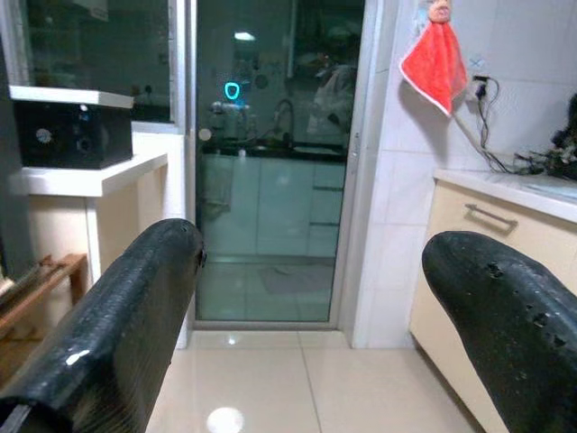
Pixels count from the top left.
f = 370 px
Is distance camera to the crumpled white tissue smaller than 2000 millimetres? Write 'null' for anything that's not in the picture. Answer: null
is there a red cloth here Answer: yes
